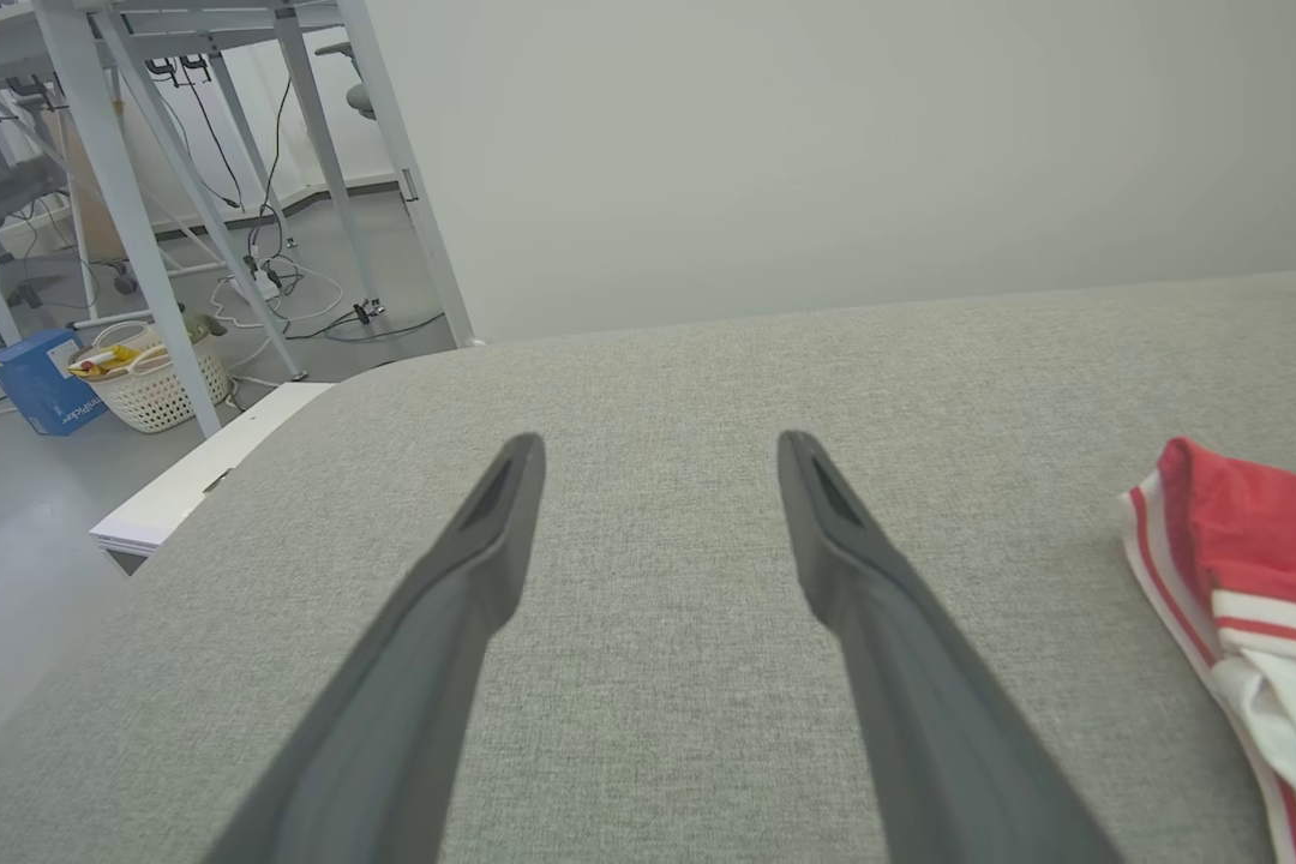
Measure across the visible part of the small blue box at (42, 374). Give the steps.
True size ≈ 22.5 cm
Opposite edges: (25, 339), (71, 431)
Size in pixels = √((71 - 25)² + (431 - 339)²) = 103 px
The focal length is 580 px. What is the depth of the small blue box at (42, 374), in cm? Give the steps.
Distance from the camera = focal length · true size / size in pixels = 580 · 22.5 / 103 = 126.7 cm
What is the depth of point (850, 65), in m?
0.533
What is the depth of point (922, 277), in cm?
63.8
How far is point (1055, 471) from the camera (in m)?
0.253
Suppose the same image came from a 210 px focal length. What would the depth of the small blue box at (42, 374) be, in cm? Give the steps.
Distance from the camera = focal length · true size / size in pixels = 210 · 22.5 / 103 = 45.9 cm
